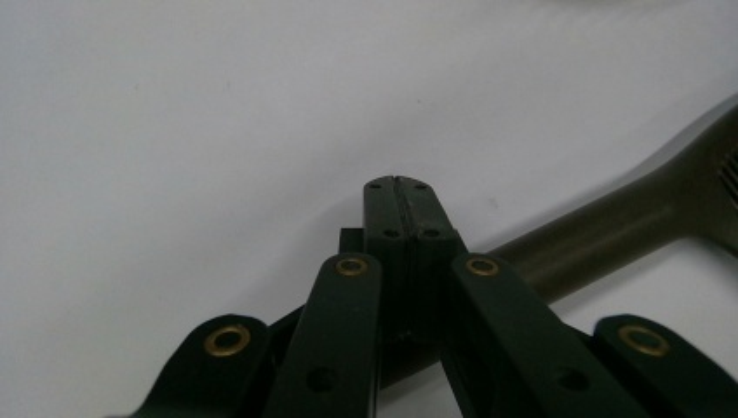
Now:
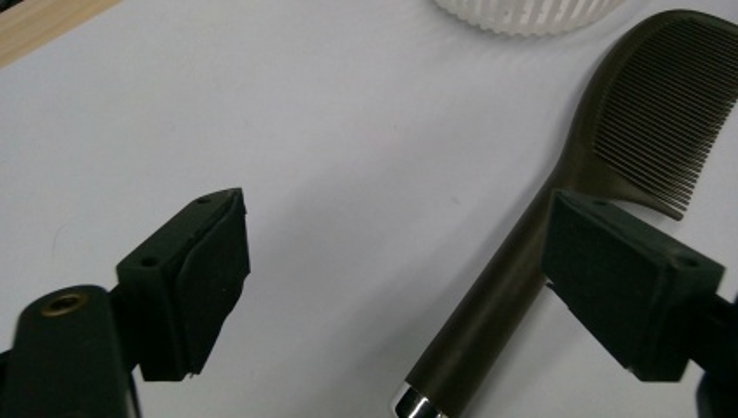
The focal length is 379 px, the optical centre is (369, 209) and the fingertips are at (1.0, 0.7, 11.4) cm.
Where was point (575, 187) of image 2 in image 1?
[672, 207]
